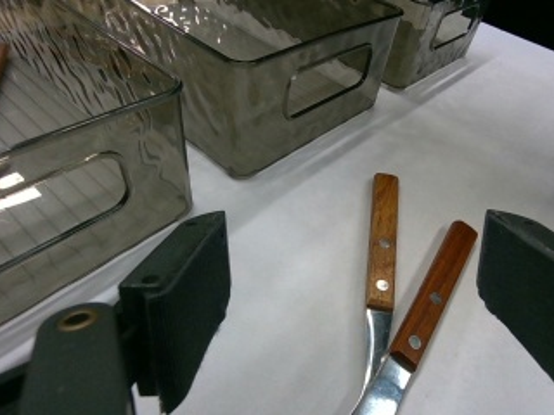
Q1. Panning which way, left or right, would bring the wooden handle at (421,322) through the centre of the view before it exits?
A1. Right.

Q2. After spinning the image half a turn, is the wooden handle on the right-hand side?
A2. No.

